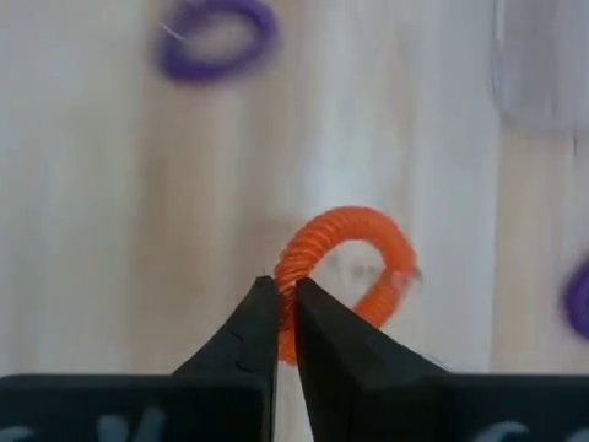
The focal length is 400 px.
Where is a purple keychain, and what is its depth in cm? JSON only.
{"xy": [184, 69], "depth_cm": 18.4}
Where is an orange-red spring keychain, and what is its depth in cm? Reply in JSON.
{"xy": [341, 225], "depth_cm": 12.2}
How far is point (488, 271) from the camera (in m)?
0.19
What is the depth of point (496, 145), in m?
0.19
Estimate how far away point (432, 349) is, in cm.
19.0
